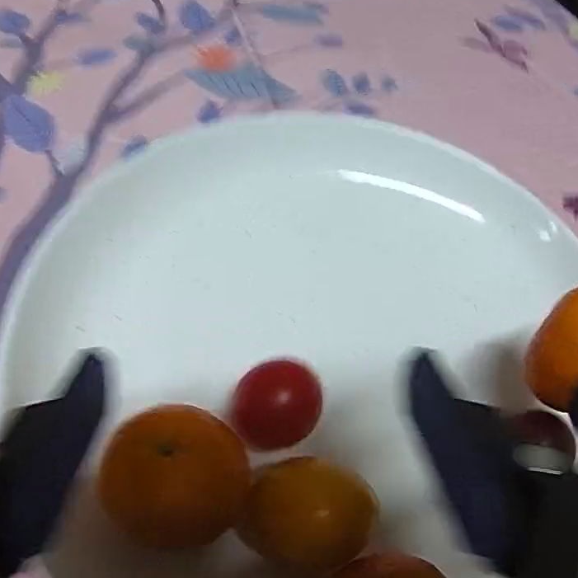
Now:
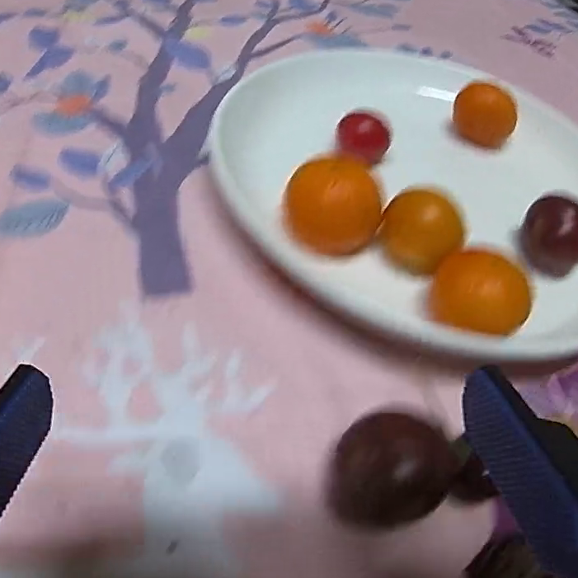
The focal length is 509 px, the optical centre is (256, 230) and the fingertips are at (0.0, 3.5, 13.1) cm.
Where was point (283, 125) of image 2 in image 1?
[127, 276]
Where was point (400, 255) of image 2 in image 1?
[275, 550]
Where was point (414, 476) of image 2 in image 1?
out of view
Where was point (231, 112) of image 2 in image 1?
[46, 273]
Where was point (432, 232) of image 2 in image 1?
[322, 532]
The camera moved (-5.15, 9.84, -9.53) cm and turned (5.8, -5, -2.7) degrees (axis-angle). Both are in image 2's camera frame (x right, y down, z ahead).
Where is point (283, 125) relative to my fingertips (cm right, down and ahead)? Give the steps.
In image 1: (127, 276)
Lens distortion: small
With the camera's turn undone = (127, 276) rotated by (-5.8, 5, 2.7) degrees = (169, 322)
Shift in y = 322 - 125 = 197 px
Pixels from centre = 322 - 230 = 92 px
Depth = (focal length * move down - pixels from centre * move ahead) / shift = (509 * 9.84 - 92 * (-9.53)) / 197 = (5008.56 - (-876.76)) / 197 = 5885.32 / 197 = 29.9 cm
Right of the camera = (x - centre x) * depth / focal length = (283 - 256) * 29.9 / 509 = 1.6 cm
Down from the camera = (y - centre y) * depth / focal length = (125 - 230) * 29.9 / 509 = -6.2 cm
Offset = (right, down, depth) - fingertips = (1.6, -6.2, 29.9) - (0.0, 3.5, 13.1) = (1.6, -9.7, 16.8) cm
Would closing now pinch that exact spot? no
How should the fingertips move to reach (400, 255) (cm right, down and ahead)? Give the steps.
In image 1: (275, 550)
Lens distortion: too large to triangulate
Depth by eye ~ 21.6 cm
Right of the camera ~ 6.3 cm
Down from the camera ~ 1.1 cm
Offset = (right, down, depth) - fingertips = (6.3, 1.1, 21.6) - (0.0, 3.5, 13.1) = (6.3, -2.4, 8.5) cm
Would closing now pinch that exact spot? no
